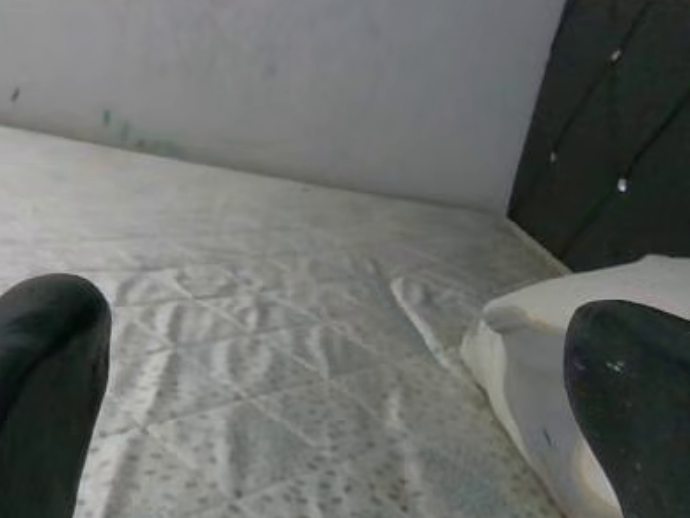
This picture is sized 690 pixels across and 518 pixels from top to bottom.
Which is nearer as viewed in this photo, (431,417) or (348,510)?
(348,510)

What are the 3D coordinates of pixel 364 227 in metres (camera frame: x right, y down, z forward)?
(0.031, -0.051, 1.184)

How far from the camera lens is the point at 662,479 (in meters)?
0.082

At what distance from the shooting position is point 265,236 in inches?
39.60

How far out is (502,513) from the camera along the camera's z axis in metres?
0.507

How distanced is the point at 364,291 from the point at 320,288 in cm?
6.1

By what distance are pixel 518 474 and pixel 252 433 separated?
209mm

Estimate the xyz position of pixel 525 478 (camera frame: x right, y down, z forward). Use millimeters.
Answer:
(139, 169, 559)

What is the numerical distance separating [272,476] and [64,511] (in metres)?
0.411

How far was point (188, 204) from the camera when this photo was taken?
3.560 feet

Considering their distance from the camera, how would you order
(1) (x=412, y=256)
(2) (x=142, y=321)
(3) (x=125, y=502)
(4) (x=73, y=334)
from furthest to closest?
(1) (x=412, y=256) > (2) (x=142, y=321) > (3) (x=125, y=502) > (4) (x=73, y=334)

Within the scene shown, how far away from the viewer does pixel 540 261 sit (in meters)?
1.181

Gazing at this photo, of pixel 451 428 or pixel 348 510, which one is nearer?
pixel 348 510

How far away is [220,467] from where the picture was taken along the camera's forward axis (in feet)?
1.559

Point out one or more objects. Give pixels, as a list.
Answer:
- white wall [258,15]

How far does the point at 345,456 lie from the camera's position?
52.5cm

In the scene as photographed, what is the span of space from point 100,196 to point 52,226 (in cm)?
17.3

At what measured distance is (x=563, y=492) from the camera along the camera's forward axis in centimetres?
49.4
